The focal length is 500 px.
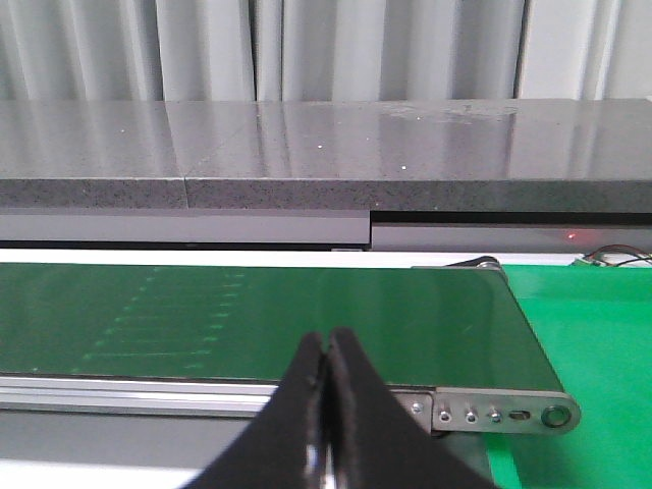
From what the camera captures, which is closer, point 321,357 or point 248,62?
point 321,357

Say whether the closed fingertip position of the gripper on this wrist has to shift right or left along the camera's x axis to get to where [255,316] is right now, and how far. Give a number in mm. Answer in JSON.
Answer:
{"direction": "left", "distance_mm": 52}

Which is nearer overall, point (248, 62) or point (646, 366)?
point (646, 366)

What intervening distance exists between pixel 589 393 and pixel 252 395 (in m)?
0.26

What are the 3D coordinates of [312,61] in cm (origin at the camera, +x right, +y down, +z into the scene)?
(-2.5, -39.8, 117.0)

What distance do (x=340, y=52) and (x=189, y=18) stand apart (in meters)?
0.35

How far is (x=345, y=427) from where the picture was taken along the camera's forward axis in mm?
77

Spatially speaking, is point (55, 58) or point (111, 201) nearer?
point (111, 201)

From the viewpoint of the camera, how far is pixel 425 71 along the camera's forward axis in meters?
1.17

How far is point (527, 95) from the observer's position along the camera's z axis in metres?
1.15

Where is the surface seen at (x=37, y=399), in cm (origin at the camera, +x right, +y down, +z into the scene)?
(-17.7, 10.3, 31.3)

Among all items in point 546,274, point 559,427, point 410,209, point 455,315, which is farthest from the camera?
point 410,209

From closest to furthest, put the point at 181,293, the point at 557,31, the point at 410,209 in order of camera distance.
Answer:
1. the point at 181,293
2. the point at 410,209
3. the point at 557,31

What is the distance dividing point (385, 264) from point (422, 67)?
72.5 cm

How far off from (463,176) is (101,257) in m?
0.45

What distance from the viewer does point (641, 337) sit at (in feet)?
1.46

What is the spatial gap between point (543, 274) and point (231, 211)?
0.36 m

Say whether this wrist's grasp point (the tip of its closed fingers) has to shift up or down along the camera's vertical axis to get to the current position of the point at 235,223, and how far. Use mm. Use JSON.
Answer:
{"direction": "up", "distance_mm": 43}

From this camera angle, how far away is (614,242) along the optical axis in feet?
1.99

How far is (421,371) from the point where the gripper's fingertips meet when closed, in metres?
0.20

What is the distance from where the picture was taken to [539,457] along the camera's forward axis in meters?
0.33

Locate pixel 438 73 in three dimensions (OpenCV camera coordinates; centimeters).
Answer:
(26.8, -36.7, 116.7)

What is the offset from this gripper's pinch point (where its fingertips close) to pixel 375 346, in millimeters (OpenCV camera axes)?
(31, 43, 212)

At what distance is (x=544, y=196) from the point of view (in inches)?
22.59

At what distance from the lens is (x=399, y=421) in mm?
76

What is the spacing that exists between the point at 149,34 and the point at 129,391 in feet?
3.45

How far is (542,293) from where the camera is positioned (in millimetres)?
504
